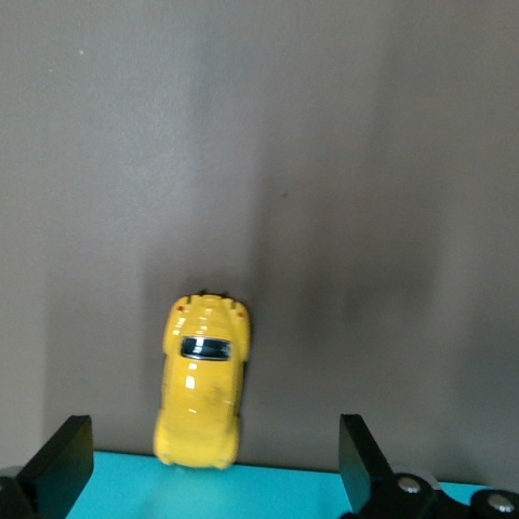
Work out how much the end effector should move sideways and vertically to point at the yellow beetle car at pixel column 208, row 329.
left by 8 millimetres; up by 23 millimetres
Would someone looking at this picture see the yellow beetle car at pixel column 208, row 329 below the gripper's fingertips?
no
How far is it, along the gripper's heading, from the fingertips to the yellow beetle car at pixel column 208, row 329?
about 59 millimetres
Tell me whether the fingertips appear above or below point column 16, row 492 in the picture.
above
